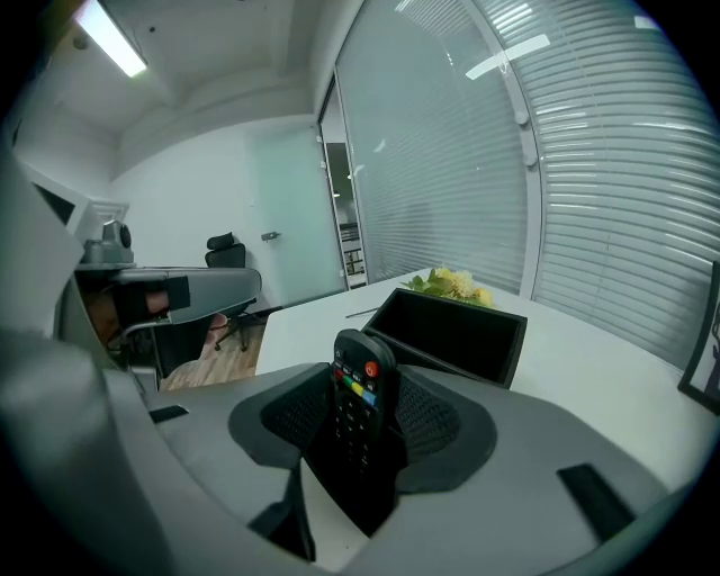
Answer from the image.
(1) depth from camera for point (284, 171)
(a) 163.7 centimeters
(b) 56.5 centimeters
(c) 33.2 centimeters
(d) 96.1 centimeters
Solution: (a) 163.7 centimeters
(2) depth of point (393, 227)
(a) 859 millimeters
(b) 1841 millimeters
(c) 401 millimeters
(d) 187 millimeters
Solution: (a) 859 millimeters
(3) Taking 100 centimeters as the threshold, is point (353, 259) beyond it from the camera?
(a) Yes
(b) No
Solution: (a) Yes
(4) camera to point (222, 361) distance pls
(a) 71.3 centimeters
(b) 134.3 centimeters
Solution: (b) 134.3 centimeters
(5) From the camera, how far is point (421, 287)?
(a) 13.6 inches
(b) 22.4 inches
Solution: (a) 13.6 inches
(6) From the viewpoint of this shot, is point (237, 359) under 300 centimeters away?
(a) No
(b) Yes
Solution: (b) Yes
